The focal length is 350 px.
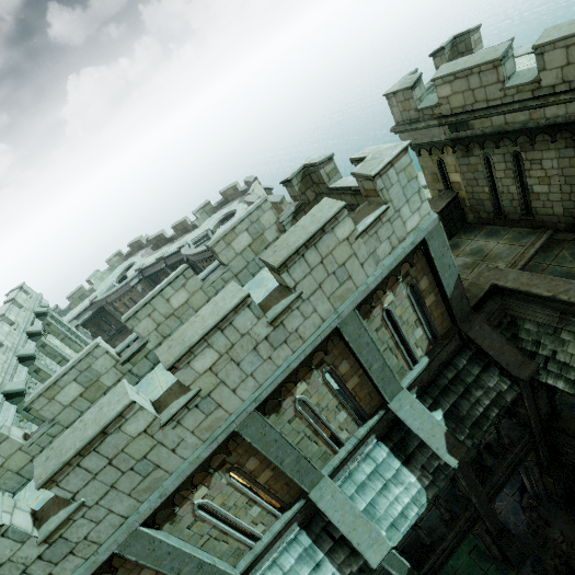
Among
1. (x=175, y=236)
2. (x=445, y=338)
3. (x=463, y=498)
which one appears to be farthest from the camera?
(x=175, y=236)

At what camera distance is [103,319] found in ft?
141

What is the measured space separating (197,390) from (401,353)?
585cm

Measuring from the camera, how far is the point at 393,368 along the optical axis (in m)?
9.78

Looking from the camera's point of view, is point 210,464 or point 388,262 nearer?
point 210,464

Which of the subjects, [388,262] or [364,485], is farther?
[364,485]

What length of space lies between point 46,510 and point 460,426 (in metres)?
10.3

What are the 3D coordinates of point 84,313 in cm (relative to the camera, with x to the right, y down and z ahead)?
(-2261, 301, 3863)

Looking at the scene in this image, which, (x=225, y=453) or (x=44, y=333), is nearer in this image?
(x=225, y=453)

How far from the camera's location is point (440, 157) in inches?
537

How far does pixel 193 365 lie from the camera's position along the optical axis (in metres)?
6.54

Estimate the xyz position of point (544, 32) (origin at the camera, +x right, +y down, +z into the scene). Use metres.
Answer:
(6.28, -6.21, 8.99)

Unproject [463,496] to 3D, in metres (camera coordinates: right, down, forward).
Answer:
(5.72, 6.82, 11.14)

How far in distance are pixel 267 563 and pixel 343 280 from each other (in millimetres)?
7769

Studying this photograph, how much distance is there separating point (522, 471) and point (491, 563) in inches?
170

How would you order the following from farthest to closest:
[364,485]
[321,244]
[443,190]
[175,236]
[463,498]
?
[175,236]
[443,190]
[463,498]
[364,485]
[321,244]

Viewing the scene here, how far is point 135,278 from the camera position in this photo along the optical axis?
37.5 metres

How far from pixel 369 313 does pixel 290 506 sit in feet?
18.0

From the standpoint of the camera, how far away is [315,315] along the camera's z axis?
7710mm

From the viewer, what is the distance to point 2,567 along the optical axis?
5.64m

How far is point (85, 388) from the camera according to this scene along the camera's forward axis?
891 cm

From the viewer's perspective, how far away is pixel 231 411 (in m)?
7.20

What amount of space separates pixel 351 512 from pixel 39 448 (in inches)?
321
